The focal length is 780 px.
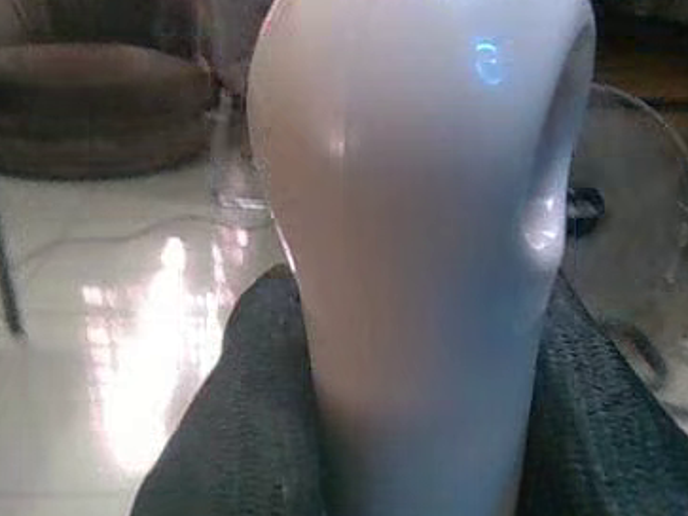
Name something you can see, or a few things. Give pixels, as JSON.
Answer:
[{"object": "armchair", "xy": [88, 78]}]

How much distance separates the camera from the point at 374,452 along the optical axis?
2.53 inches

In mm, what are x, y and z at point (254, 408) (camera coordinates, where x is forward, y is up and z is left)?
(66, -13, 8)

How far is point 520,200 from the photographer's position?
59 mm

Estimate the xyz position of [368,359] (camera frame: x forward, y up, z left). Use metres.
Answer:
(0.061, -0.008, -0.002)

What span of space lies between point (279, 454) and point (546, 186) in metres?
0.030

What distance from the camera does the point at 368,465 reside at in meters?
0.065

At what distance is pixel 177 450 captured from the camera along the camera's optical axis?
0.234 ft

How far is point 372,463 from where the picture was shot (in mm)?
65

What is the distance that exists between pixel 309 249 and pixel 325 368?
10 millimetres

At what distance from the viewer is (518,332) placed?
6.1 centimetres

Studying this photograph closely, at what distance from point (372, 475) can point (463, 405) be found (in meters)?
0.010

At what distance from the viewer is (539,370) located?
7.3 cm

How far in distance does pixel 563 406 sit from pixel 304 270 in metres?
0.030

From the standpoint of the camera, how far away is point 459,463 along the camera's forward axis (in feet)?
0.212
